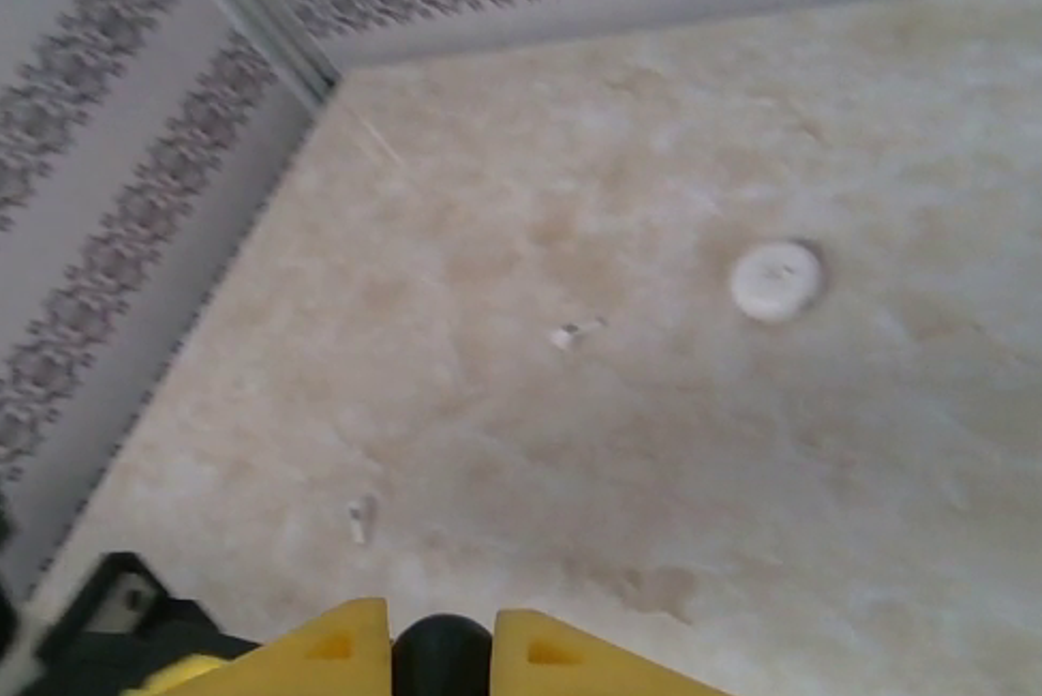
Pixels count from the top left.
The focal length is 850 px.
Q: Before the grasp: does the round white puck seen at (x=775, y=281) fit within a 9 cm grip aperture?
A: Yes.
Q: I'd like the distance from the camera to the round white puck seen at (x=775, y=281).
A: Approximately 47.3 cm.
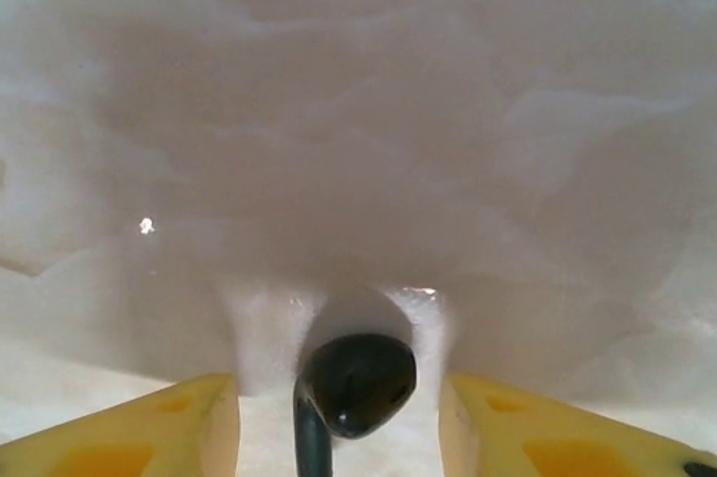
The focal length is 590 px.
Q: I'd like the distance from the camera to the black earbud seen at (x=354, y=384).
A: Approximately 8.5 cm.
